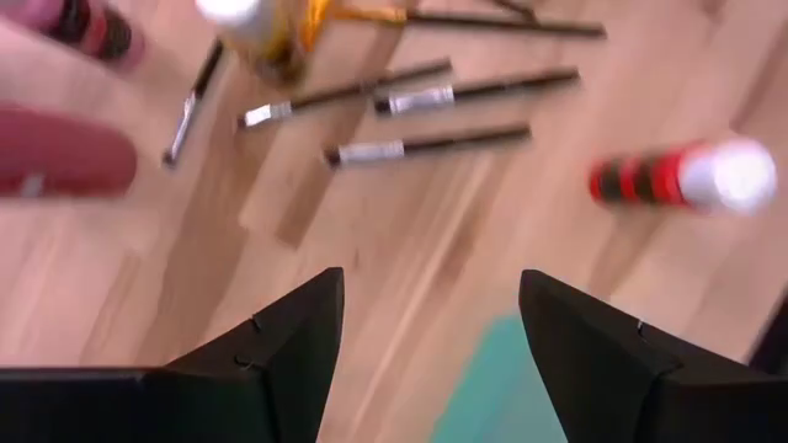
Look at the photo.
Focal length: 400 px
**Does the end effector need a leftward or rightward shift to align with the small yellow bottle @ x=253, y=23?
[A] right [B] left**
[B] left

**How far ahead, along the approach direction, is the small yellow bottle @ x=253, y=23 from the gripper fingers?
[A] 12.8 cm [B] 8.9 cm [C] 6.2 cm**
[B] 8.9 cm

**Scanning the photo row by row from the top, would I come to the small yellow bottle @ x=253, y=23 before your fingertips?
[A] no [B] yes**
[B] yes

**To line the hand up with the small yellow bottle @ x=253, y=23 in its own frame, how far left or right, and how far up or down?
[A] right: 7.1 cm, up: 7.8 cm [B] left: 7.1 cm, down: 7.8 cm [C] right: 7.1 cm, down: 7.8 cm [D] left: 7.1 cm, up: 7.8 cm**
[D] left: 7.1 cm, up: 7.8 cm

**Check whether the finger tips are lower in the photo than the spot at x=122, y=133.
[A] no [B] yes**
[B] yes

